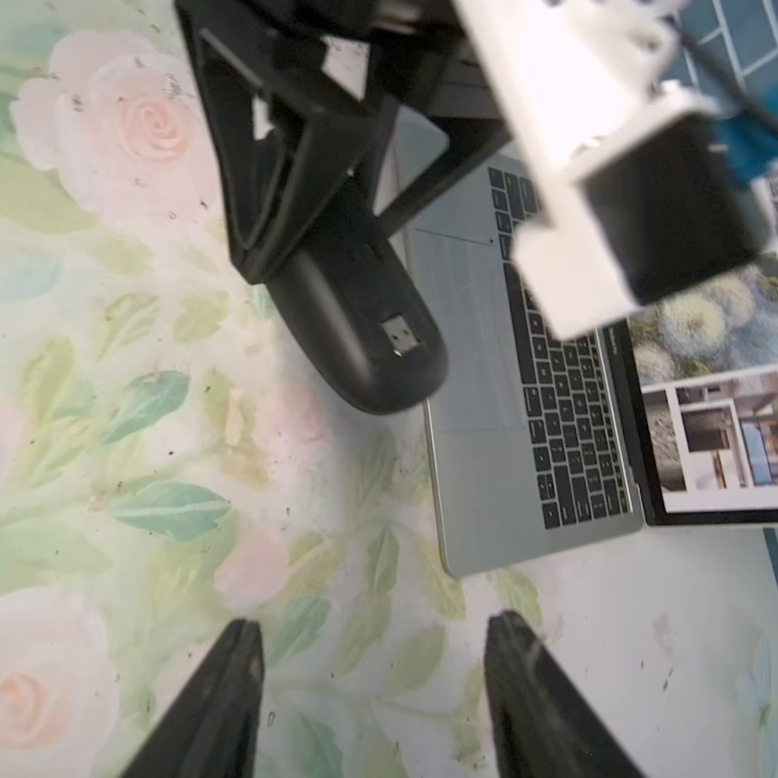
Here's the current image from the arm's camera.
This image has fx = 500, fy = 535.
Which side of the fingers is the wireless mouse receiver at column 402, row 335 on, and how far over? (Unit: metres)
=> 0.014 metres right
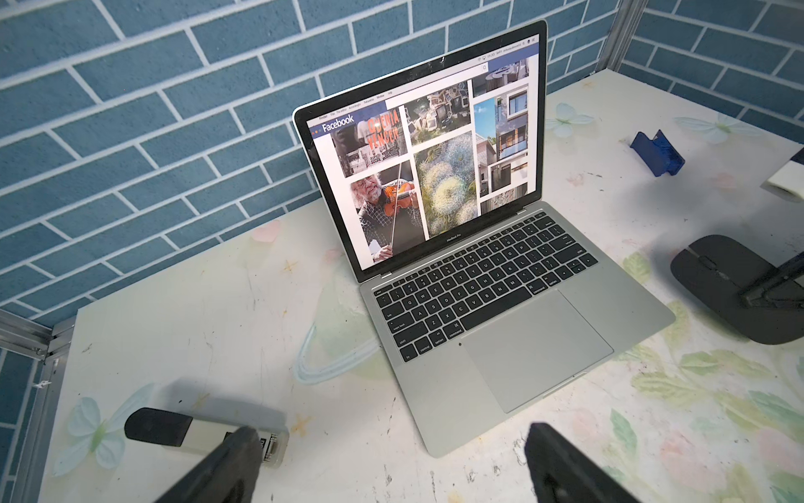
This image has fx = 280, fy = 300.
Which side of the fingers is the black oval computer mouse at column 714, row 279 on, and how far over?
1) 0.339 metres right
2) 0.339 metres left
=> 1
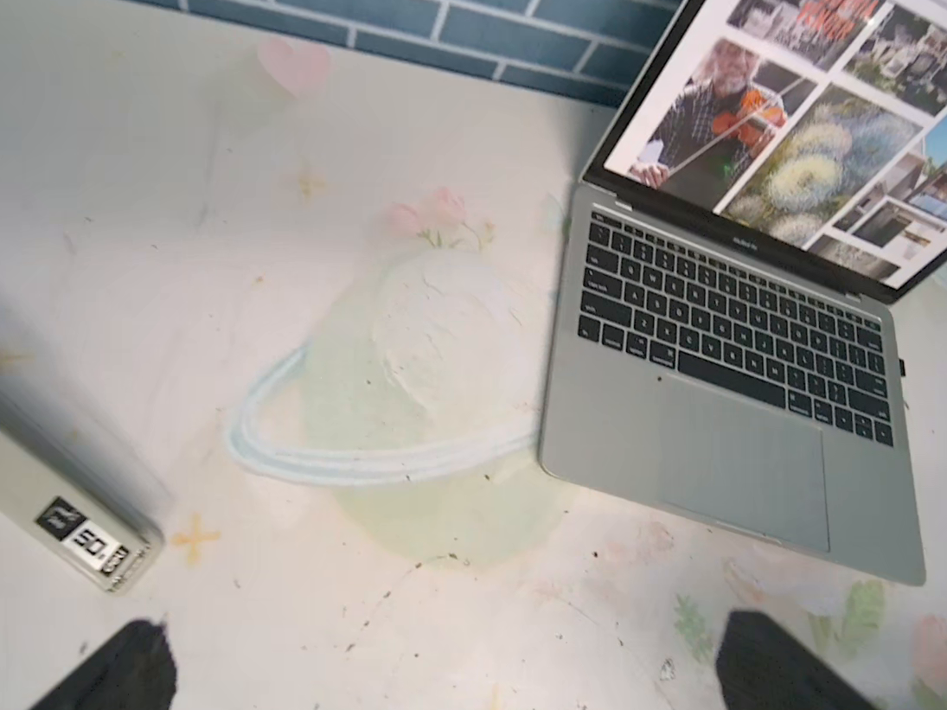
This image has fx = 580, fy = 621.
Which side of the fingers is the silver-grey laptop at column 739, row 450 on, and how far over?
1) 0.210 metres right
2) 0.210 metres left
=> 1
